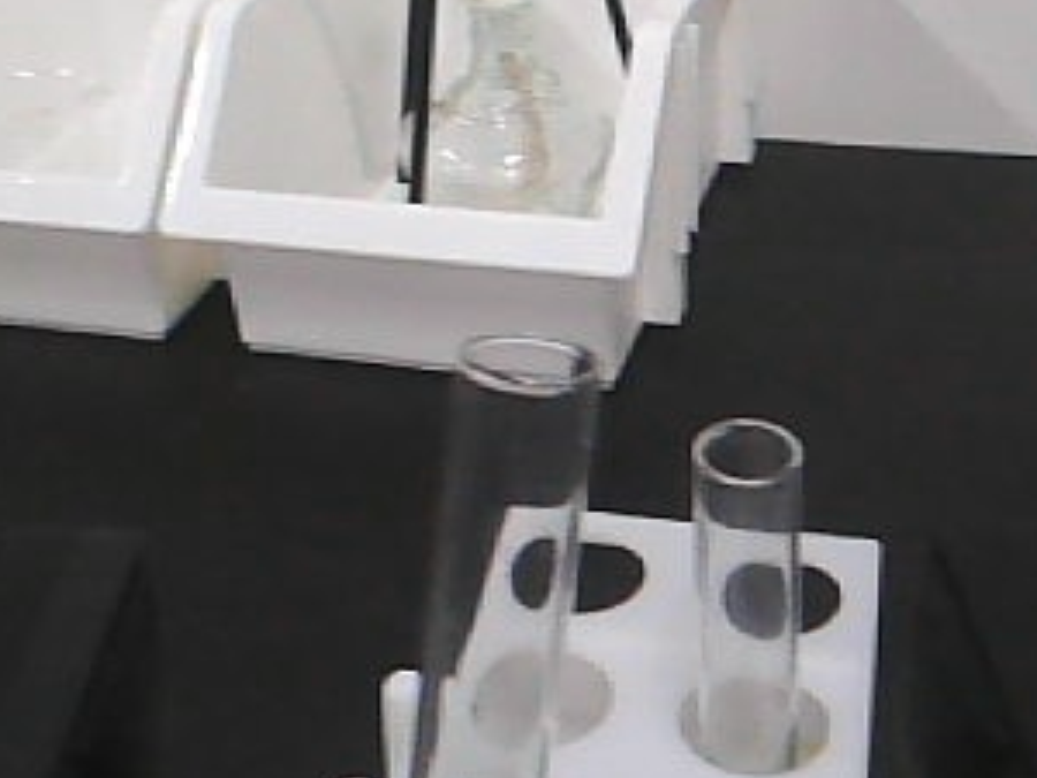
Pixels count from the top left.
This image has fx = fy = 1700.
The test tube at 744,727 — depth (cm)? Maybe 26 centimetres.
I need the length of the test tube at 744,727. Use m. I'd guess 0.05 metres.
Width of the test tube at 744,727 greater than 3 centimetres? No.
